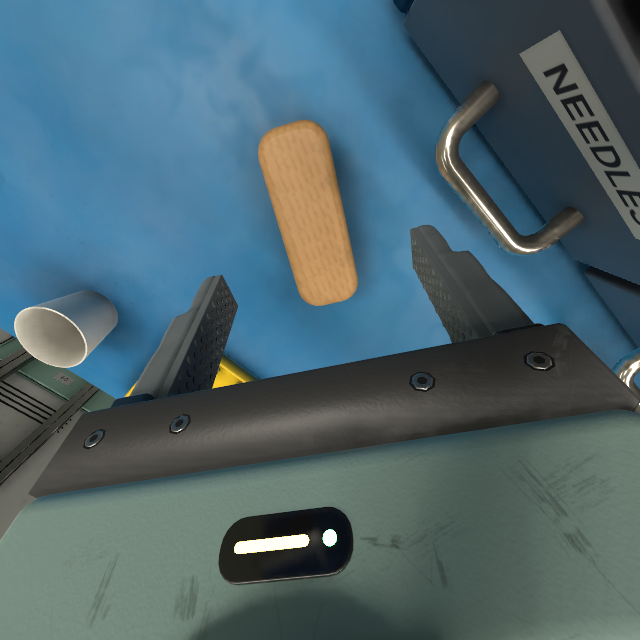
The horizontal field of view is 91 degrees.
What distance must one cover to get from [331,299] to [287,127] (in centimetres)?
8.9

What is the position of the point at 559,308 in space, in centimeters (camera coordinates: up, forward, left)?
(0.8, 21.7, -16.6)

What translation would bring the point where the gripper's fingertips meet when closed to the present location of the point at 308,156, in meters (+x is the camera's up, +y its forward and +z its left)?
(0.055, 0.000, 0.004)

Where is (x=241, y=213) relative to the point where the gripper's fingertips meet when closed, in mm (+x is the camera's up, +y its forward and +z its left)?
(43, 46, 48)

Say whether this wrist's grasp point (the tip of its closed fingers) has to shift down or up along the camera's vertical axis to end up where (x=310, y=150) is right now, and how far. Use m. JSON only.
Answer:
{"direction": "up", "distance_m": 0.057}

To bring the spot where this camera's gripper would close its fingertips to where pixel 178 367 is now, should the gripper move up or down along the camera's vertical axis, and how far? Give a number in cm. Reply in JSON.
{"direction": "down", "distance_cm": 4.0}

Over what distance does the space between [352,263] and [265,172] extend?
0.06 meters

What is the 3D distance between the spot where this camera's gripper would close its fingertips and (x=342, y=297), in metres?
0.04

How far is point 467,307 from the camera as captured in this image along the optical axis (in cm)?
9.1

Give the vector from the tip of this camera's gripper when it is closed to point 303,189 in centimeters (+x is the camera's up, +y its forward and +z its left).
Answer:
(4.2, 0.7, 0.7)

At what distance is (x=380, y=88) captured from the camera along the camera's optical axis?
0.17 m

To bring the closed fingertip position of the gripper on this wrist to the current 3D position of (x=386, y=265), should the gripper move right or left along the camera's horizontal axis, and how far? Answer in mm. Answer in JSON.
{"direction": "right", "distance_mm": 46}

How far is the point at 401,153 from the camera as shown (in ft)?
0.59

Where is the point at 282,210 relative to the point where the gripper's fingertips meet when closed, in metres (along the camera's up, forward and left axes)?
(0.033, 0.012, 0.018)

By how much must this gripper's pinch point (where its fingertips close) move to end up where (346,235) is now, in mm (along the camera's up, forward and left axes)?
(21, 17, -16)

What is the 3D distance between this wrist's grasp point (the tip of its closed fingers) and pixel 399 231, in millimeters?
77

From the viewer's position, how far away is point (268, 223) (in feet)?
0.65

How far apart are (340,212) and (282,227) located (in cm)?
3.2

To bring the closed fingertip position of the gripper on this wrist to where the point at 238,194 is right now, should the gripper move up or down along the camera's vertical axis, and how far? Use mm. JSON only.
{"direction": "up", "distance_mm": 53}

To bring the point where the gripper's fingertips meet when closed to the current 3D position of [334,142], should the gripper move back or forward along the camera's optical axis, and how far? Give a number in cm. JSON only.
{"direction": "forward", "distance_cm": 2.7}
